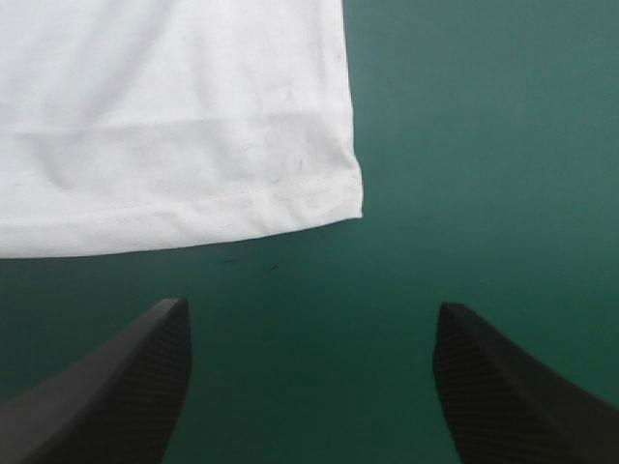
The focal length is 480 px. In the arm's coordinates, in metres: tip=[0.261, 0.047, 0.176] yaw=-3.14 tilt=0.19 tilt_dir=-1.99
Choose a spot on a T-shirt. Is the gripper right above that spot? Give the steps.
T-shirt: at (166, 123)
Where the gripper would land: (294, 235)
Offset right in the picture ≈ -0.056 m
Offset up in the picture ≈ 0.051 m
Picture right, in the arm's axes = (cos(yaw), sin(yaw)) = (cos(-3.14), sin(-3.14)) = (-1.000, -0.002)
Picture up, in the arm's axes = (-sin(yaw), cos(yaw)) = (0.002, -1.000)
Move = offset right * picture right + offset up * picture up = -0.056 * (-1.000, -0.002) + 0.051 * (0.002, -1.000) = (0.056, -0.051) m
New position = tip + move = (0.261, 0.047) + (0.056, -0.051) = (0.317, -0.004) m
Distance to move = sqrt(0.056^2 + (-0.051)^2) = 0.076 m
Lined up (within 0.02 m)? 0.076 >= 0.02, so no
